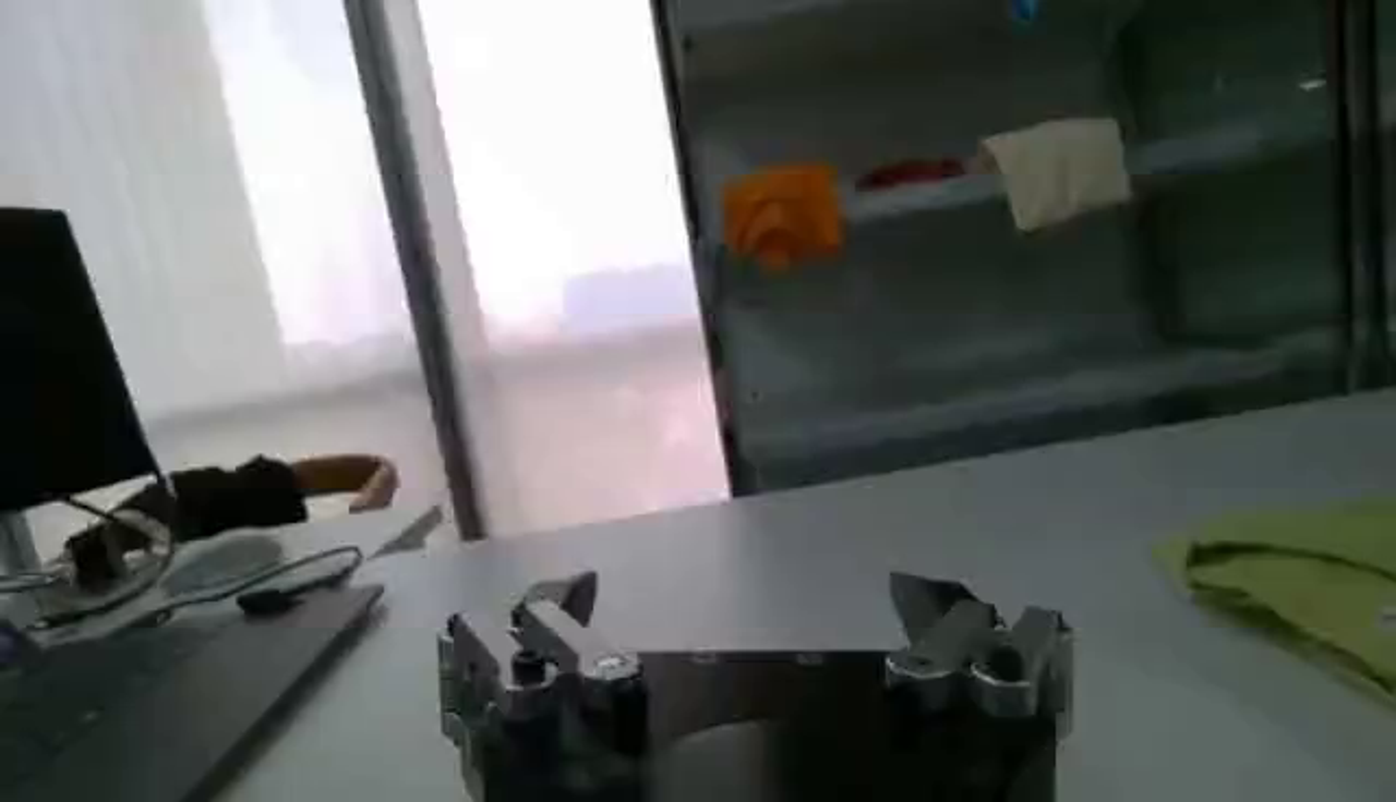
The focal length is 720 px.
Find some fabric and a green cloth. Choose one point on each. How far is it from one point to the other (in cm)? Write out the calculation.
Fabric: pixel (1058, 160), depth: about 113.4 cm
Green cloth: pixel (1292, 572), depth: about 35.1 cm
Gap across the image: about 55.1 cm
Depth gap = 113.4 - 35.1 = 78.3 cm
Distance = sqrt(gap across the image^2 + depth gap^2) = sqrt(55.1^2 + 78.3^2) = 95.7 cm
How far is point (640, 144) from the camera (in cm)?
168.1
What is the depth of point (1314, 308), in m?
1.125
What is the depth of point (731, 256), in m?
1.510
